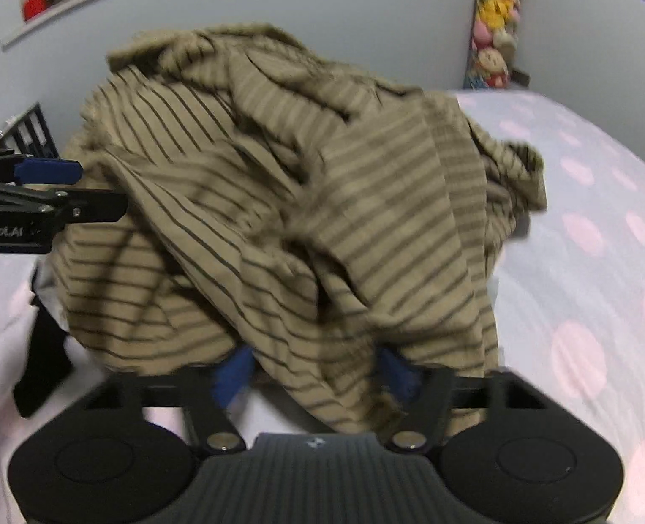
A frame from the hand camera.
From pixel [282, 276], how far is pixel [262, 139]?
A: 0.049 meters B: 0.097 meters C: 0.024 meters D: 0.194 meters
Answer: B: 0.097 meters
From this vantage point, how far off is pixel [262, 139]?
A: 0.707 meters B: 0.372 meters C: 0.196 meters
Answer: C: 0.196 meters
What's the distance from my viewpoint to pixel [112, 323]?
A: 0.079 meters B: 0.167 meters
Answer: B: 0.167 meters
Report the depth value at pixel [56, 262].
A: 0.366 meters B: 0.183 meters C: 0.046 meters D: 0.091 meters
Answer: B: 0.183 meters
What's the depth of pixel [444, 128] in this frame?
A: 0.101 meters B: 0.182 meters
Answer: B: 0.182 meters
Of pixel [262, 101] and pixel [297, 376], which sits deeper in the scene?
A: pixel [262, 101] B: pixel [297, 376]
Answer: A: pixel [262, 101]
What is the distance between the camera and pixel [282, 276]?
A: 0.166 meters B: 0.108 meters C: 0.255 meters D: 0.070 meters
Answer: A: 0.166 meters
